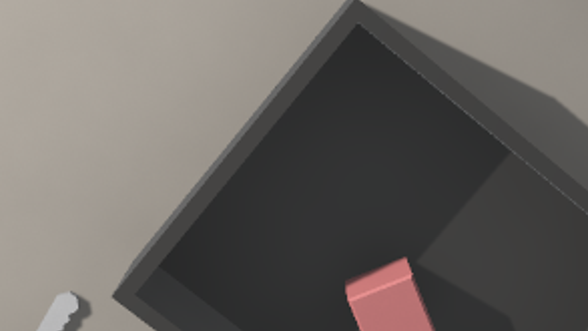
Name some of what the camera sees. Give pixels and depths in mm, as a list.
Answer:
- tray (470, 251): 337 mm
- cube (390, 307): 318 mm

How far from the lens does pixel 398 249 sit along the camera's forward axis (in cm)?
33.7

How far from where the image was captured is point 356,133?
33.0cm

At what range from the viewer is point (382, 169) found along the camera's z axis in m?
0.33

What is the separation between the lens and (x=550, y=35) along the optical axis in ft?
1.07

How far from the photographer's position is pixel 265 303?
0.34m

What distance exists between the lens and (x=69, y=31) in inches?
12.92
